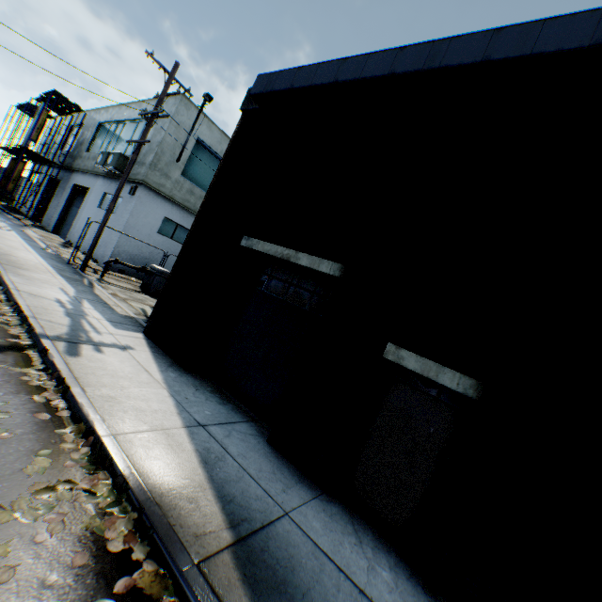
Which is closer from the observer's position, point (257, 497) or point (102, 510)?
point (102, 510)

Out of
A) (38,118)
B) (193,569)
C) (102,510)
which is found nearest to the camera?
(193,569)

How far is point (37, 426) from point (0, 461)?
0.66 meters

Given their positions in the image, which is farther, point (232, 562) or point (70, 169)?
point (70, 169)

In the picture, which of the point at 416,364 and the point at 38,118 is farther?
the point at 38,118

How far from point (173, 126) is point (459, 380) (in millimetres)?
17928

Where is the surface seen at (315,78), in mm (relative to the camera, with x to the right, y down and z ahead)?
(227, -3464, 4688)

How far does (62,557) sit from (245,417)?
348 cm

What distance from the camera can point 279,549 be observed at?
3.03 metres

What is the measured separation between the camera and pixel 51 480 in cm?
293

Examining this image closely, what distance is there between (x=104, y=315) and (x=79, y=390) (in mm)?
4524

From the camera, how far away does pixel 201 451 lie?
405 centimetres

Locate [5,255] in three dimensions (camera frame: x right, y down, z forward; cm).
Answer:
(-959, -148, 976)

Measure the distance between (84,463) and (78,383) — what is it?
1534 millimetres

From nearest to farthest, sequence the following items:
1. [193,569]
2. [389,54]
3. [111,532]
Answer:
[193,569]
[111,532]
[389,54]

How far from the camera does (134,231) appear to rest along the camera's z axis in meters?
16.1

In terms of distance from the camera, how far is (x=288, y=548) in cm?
309

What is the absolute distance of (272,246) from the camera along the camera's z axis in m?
6.16

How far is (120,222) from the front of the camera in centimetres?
1599

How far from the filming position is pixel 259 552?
289cm

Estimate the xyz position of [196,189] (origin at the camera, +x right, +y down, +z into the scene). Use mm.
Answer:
(-6179, -6567, 17734)

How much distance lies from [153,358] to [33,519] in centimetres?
424

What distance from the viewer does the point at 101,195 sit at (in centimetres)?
1853
